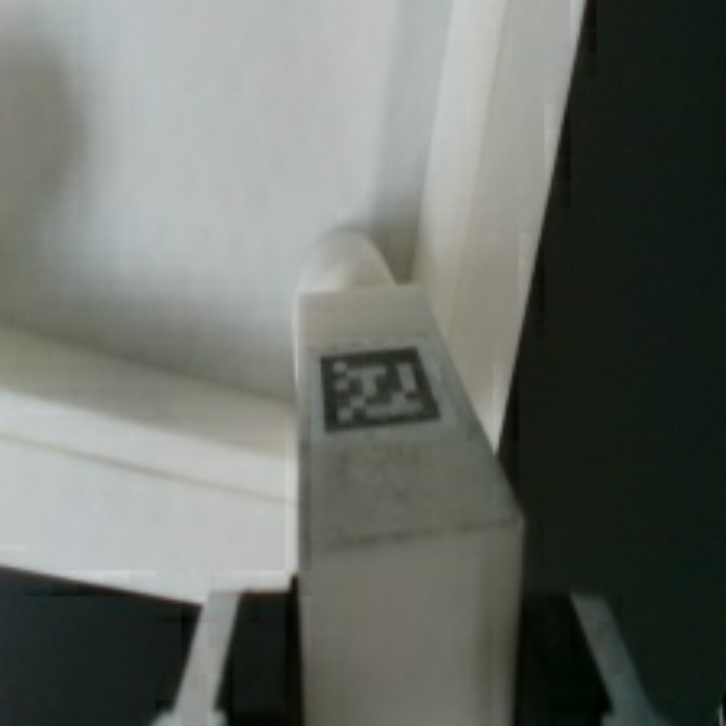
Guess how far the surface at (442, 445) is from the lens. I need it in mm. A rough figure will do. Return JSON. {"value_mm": 75}
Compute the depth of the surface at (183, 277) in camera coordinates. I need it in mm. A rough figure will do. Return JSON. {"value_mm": 152}
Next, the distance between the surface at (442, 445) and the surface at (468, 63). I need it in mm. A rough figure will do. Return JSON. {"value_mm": 77}
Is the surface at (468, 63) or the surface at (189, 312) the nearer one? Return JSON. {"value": "surface at (468, 63)"}
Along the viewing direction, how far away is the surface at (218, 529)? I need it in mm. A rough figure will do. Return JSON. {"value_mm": 142}
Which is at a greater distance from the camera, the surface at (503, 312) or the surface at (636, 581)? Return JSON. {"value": "surface at (636, 581)"}
